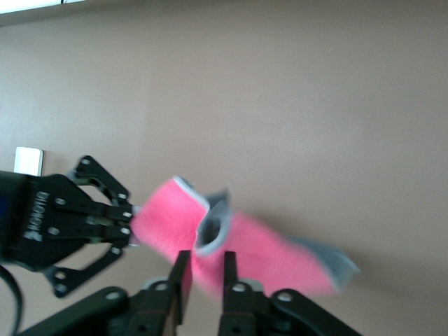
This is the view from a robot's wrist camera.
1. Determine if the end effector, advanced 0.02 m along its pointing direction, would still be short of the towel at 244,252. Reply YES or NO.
YES
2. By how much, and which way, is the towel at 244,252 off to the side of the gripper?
2.5 cm right
